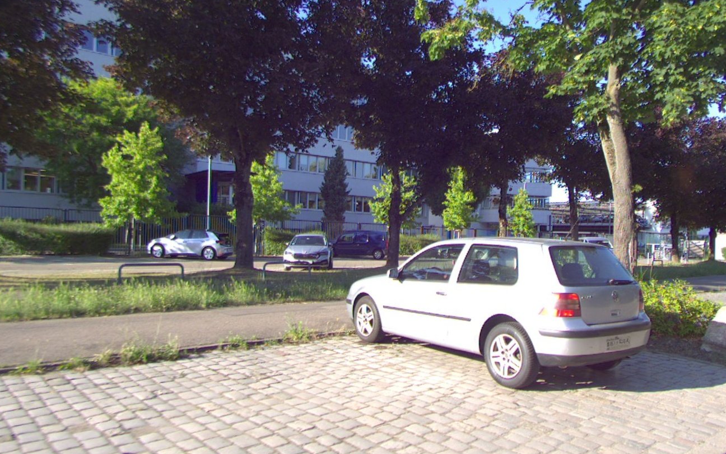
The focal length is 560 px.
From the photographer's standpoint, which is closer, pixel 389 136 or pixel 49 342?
pixel 49 342

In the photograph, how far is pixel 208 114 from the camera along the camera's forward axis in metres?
17.8

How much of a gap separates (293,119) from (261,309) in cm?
816

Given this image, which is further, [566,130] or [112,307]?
[566,130]

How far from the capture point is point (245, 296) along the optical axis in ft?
32.9

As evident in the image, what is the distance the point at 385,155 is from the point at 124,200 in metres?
16.1

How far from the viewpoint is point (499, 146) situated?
23.8m

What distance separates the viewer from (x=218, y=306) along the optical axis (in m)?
9.26

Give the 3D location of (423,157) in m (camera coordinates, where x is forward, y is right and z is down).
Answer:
(19.85, 2.17, -2.38)

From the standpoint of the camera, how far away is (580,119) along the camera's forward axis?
956cm

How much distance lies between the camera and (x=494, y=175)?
82.7 ft

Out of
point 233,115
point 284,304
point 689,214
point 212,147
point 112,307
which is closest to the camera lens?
point 112,307

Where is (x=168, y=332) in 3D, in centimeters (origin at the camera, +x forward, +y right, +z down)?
(715, -247, 128)

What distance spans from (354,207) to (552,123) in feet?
125

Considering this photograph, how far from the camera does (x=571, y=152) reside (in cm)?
2733

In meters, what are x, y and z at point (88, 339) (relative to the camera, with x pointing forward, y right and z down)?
(6.55, -3.18, 1.26)

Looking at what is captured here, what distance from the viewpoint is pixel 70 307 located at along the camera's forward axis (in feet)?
27.1

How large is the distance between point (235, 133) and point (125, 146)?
15246mm

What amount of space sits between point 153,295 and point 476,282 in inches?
225

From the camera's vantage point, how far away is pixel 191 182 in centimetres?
4898

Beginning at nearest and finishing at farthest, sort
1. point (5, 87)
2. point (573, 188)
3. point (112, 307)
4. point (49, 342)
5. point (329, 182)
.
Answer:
1. point (49, 342)
2. point (112, 307)
3. point (5, 87)
4. point (573, 188)
5. point (329, 182)

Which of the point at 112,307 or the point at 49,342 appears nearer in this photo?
the point at 49,342

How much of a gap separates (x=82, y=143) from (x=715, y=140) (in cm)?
4049
